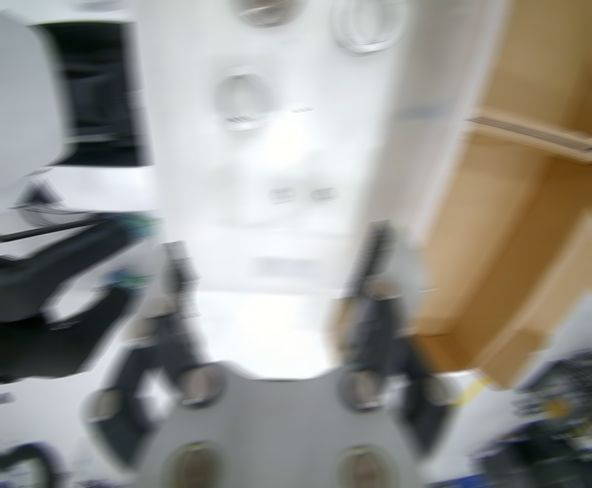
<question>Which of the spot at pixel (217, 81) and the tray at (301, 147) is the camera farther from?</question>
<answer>the tray at (301, 147)</answer>
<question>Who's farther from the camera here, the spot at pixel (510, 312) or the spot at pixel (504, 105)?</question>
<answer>the spot at pixel (510, 312)</answer>
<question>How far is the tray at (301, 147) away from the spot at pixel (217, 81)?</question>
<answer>approximately 9.3 cm</answer>
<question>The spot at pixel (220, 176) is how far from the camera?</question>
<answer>approximately 23.7 cm</answer>
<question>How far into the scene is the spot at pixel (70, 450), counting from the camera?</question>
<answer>approximately 253.5 cm</answer>
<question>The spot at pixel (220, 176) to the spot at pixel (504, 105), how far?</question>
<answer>approximately 30.4 cm</answer>
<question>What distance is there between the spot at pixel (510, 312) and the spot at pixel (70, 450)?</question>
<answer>approximately 461.9 cm</answer>
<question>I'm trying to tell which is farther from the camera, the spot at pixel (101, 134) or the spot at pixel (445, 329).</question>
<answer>the spot at pixel (101, 134)</answer>
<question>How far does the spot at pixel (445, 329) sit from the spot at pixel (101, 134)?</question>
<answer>approximately 93.6 cm</answer>
